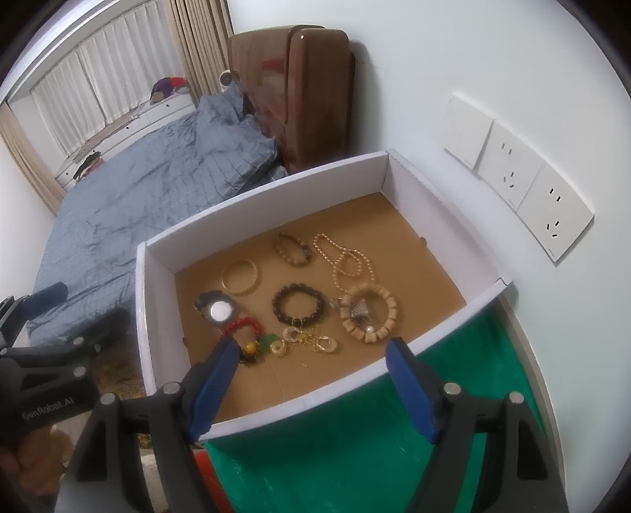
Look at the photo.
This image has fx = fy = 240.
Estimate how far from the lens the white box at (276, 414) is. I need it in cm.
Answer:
about 19.9 centimeters
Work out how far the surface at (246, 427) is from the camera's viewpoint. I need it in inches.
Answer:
about 7.6 inches
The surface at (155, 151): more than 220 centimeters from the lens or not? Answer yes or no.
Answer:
no
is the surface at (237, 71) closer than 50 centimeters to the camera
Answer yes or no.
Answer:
no
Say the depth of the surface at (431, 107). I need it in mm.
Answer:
about 280 millimeters
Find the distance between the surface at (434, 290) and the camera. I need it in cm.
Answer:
about 34.9 centimeters
